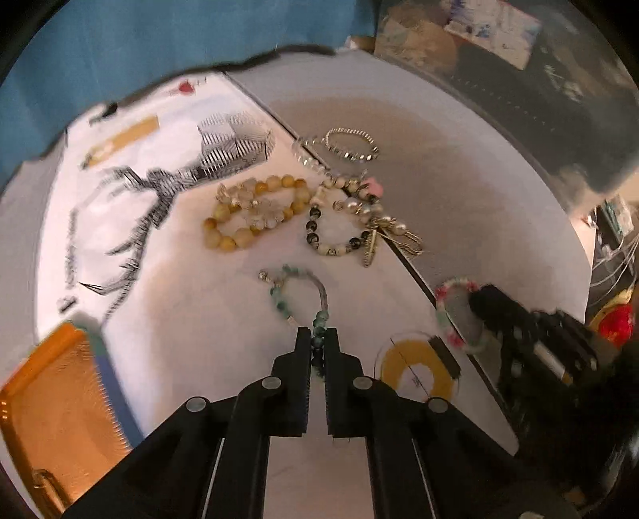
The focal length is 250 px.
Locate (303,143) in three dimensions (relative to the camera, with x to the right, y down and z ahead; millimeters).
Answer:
(-13, -120, 210)

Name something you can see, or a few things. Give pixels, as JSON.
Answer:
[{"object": "green beaded bracelet", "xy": [298, 296]}, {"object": "amber beaded bracelet", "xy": [256, 216]}, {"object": "orange rectangular tray", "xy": [52, 407]}]

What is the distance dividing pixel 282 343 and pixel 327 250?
0.065 meters

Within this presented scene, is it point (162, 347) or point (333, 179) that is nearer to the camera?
point (162, 347)

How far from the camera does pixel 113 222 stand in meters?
0.156

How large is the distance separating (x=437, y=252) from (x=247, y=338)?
5.75 inches

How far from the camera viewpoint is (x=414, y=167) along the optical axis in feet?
0.695

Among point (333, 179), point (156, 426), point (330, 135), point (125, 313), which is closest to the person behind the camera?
point (156, 426)

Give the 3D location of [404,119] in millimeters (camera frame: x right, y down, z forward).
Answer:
(110, -192, 256)

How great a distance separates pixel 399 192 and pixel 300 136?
0.111m

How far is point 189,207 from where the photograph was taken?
0.167 m

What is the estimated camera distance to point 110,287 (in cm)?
13.3

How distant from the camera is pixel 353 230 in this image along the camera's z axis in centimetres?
17.0

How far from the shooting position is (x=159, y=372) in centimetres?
11.6

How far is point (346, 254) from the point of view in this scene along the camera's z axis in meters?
0.162

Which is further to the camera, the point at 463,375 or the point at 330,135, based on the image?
the point at 330,135

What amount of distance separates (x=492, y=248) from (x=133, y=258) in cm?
29.5

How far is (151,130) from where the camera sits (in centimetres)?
21.4
